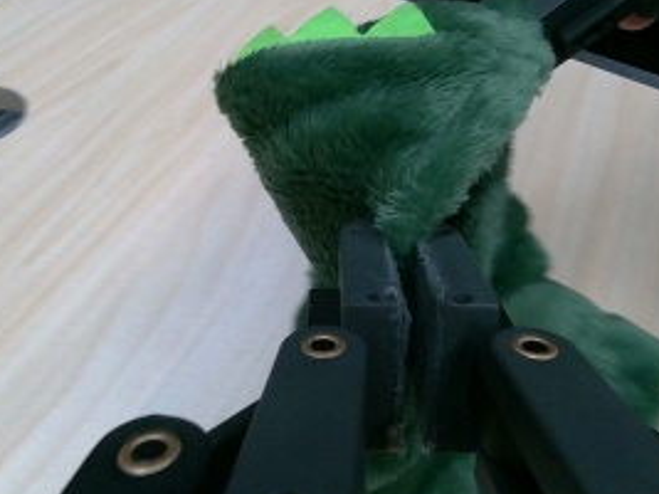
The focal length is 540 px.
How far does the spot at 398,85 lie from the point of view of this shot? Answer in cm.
10.7 cm.
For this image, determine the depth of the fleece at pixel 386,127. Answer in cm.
9.5 cm.
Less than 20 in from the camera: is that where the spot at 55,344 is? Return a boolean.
True
